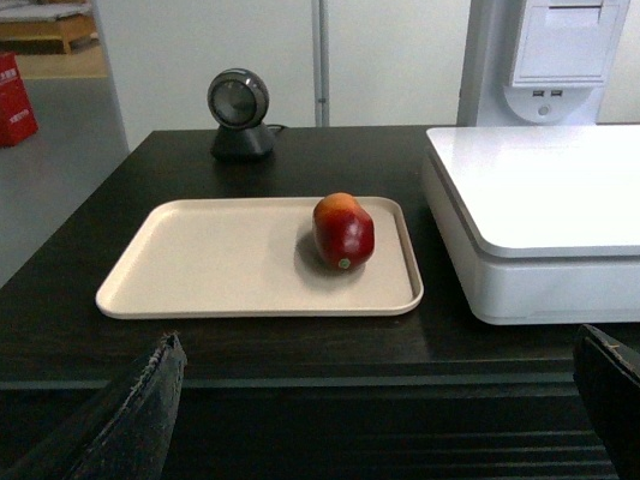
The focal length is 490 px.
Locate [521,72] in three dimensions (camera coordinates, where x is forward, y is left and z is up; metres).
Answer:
(0.595, -0.252, 0.210)

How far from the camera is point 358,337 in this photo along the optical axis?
0.412 meters

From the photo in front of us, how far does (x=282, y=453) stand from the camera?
1.385 ft

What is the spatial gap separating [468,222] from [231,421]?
0.859 feet

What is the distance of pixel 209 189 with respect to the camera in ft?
2.218

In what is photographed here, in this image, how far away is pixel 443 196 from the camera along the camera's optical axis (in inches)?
19.50

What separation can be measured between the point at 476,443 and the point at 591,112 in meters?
0.497

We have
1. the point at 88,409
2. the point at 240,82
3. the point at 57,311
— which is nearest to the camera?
the point at 88,409

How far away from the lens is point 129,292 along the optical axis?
0.473m

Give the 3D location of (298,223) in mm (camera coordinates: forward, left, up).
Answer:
(574, 25, 19)

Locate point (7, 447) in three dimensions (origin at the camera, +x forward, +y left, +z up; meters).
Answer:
(0.439, 0.279, -0.186)

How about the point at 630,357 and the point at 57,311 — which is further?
the point at 57,311

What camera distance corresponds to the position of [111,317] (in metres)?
0.441

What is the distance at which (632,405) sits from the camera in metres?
0.081

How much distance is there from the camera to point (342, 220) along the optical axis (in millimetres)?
469

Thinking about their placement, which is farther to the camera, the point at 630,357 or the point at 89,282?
the point at 89,282

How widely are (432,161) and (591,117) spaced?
0.290 m

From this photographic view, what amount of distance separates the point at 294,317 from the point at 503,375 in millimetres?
182

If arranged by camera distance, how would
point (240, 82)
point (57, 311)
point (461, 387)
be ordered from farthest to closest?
point (240, 82) > point (57, 311) > point (461, 387)

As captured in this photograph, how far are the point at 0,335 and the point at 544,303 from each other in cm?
46.1

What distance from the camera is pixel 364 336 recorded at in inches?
16.20

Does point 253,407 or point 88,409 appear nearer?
point 88,409

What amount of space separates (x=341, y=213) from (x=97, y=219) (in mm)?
330
